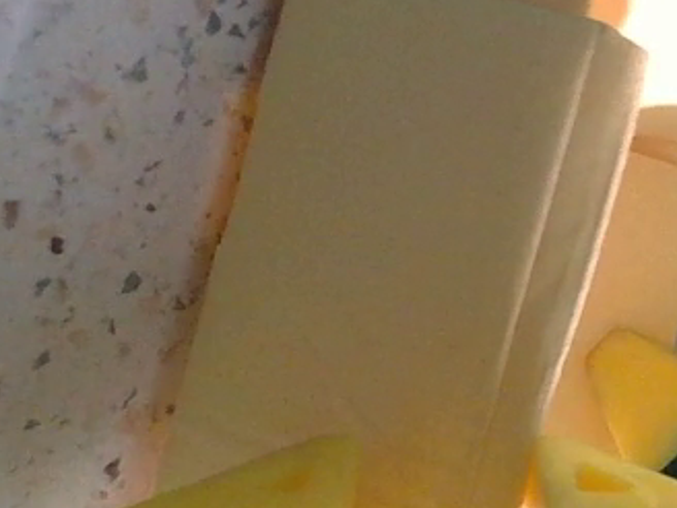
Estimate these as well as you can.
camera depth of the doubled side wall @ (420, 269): 3 inches.
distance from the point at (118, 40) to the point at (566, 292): 2 inches.
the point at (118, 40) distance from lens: 3 inches.
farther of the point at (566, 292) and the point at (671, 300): The point at (671, 300).
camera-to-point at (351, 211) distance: 4 inches.
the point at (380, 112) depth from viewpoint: 4 inches.
